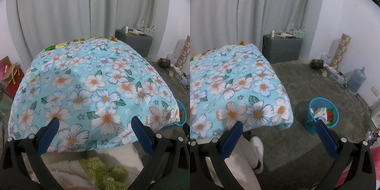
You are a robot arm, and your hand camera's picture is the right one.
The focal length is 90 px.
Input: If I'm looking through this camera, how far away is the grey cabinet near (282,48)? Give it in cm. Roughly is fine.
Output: Measured from the camera, the grey cabinet near (282,48) is 120 cm away.
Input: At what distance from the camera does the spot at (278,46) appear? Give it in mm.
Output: In this image, the depth of the spot at (278,46) is roughly 1146 mm.
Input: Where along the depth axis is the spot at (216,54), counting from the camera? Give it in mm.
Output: The spot at (216,54) appears at a camera distance of 351 mm.
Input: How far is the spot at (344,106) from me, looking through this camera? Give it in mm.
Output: The camera is separated from the spot at (344,106) by 975 mm.
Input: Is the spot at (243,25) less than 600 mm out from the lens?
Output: no
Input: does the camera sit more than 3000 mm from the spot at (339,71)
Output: no
